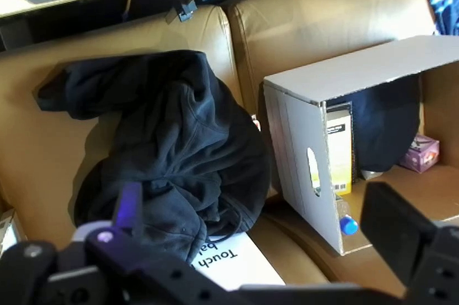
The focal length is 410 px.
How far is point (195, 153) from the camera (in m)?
0.805
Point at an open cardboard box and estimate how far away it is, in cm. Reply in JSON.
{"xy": [295, 142], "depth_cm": 82.8}
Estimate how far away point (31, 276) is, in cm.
9.8
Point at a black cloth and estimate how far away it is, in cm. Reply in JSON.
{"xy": [176, 148], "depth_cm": 75.6}
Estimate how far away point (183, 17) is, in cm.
69.8
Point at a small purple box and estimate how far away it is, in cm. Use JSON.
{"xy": [421, 153], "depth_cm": 98.3}
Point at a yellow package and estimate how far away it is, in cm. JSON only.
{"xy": [340, 151], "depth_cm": 87.1}
